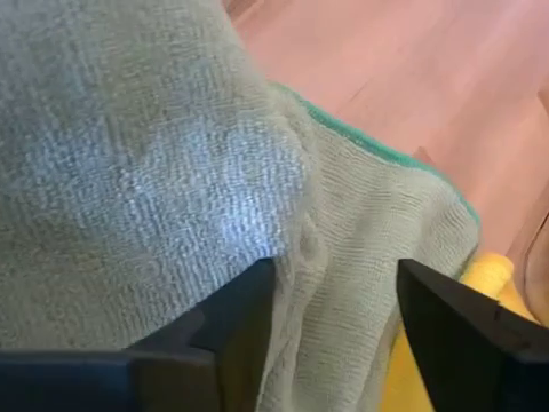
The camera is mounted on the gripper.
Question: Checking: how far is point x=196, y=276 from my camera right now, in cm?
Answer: Approximately 10.8 cm.

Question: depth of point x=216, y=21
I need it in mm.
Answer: Approximately 110 mm.

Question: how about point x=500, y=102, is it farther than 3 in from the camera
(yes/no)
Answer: Yes.

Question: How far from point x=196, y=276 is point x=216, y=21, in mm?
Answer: Approximately 74 mm.

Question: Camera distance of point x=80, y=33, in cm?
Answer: Approximately 10.4 cm.

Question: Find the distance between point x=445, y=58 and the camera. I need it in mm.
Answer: Approximately 187 mm.

